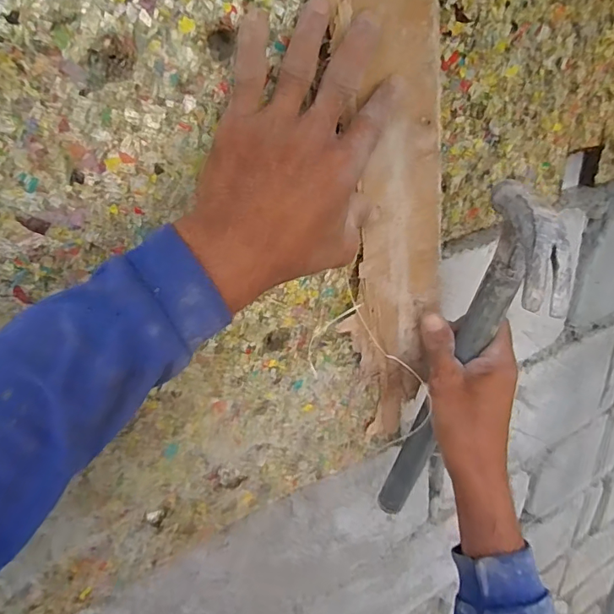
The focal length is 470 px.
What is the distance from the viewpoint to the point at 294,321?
0.371m

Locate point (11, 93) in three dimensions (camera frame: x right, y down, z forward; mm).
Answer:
(-144, -104, 216)

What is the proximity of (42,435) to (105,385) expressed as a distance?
34mm

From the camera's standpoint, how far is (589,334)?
68.2 cm

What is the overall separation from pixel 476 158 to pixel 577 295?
324mm

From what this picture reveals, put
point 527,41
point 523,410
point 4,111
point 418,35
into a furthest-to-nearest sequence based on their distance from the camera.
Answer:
point 523,410 → point 527,41 → point 418,35 → point 4,111

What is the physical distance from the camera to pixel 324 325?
386 mm

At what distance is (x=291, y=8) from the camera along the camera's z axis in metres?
0.260

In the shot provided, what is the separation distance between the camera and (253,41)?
242 millimetres

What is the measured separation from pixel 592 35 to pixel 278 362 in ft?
1.257

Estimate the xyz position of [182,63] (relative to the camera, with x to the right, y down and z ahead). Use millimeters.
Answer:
(-69, -136, 247)

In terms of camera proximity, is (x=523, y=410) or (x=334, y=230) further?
(x=523, y=410)

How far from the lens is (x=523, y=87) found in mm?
373

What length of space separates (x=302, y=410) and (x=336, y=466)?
82mm

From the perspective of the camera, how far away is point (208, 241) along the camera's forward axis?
0.789 feet

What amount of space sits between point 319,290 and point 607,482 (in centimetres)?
94.5

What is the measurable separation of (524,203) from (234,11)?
0.230 meters

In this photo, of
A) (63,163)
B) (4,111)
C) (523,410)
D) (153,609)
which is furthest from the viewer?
(523,410)

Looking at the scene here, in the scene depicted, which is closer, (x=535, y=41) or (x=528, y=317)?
(x=535, y=41)

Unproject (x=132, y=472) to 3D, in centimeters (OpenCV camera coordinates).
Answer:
(-12.7, 11.7, 36.2)

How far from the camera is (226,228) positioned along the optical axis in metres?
0.244

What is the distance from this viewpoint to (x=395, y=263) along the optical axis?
1.223 ft

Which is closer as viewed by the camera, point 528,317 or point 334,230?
point 334,230
